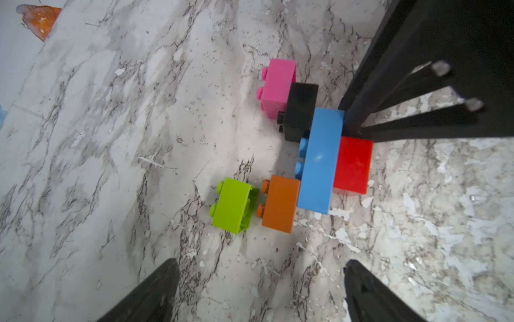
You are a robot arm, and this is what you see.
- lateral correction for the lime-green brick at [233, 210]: left
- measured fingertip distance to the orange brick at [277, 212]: 0.031 metres
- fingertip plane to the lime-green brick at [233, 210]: 0.033 metres
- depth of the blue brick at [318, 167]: 0.114 metres
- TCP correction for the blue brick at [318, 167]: 0.038 metres to the right, 0.035 metres up
